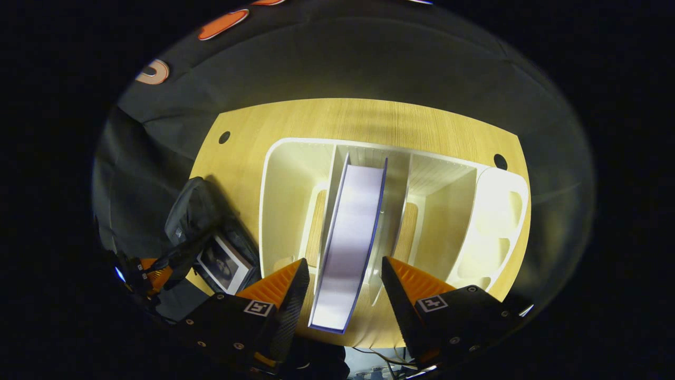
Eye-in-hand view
From the viewpoint of this photo, pixel [270, 301] is 2.9in away.
From where the picture was taken, pixel [227, 172] is about 16.8in away.
Taking depth into account, pixel [227, 172] and pixel [338, 99] are 15.7in apart.
Looking through the camera, pixel [373, 259] is about 11.6in away.
The actual distance between pixel [292, 170] and pixel [373, 259] is close to 9.0in.
The camera's distance to pixel [292, 170] comes out to 9.6in.
Of the two, pixel [426, 87] and pixel [338, 99], the one nearest the camera is pixel [426, 87].
